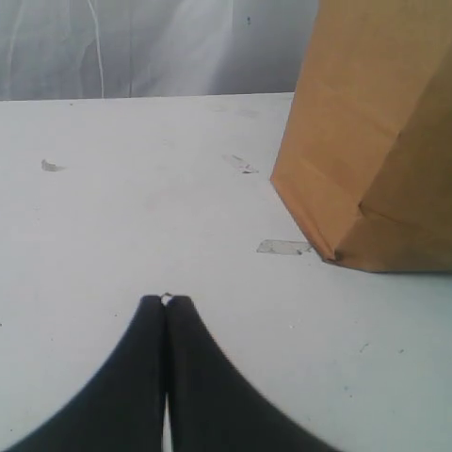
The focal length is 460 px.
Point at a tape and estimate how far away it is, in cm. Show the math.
Location: (283, 247)
Endpoints: (259, 246), (313, 248)
Span in the image = √((313 − 259)² + (248 − 246)²) = 54 px
Actual span ≈ 4.9 cm
Depth = focal length × actual span / span in the image = 460 × 4.9 / 54 = 41.7 cm
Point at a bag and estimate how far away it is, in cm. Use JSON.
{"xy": [378, 141], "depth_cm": 34.1}
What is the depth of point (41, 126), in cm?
61.7
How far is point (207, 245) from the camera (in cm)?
42.0
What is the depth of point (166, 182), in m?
0.51
